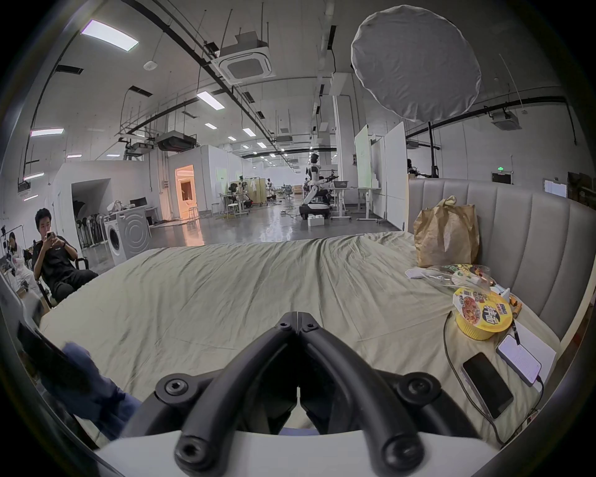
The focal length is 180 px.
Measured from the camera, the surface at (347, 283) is 555 millimetres away.
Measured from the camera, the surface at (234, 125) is 6189 millimetres away.
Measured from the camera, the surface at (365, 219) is 3711 millimetres away.
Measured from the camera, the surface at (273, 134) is 6987 millimetres away.
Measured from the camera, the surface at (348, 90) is 4602 millimetres away.
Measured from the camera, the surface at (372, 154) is 3684 millimetres away.
